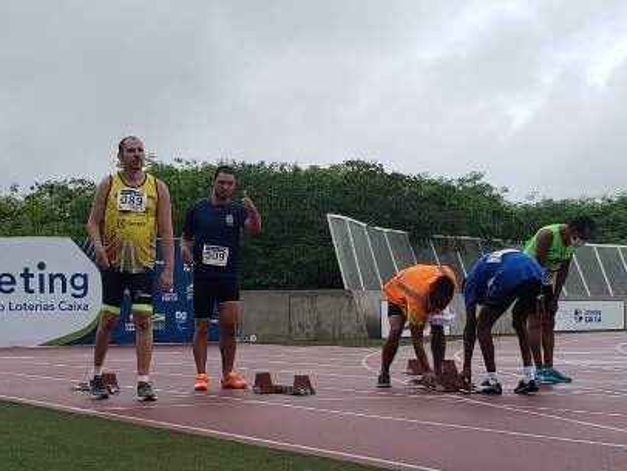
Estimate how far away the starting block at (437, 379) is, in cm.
923.8
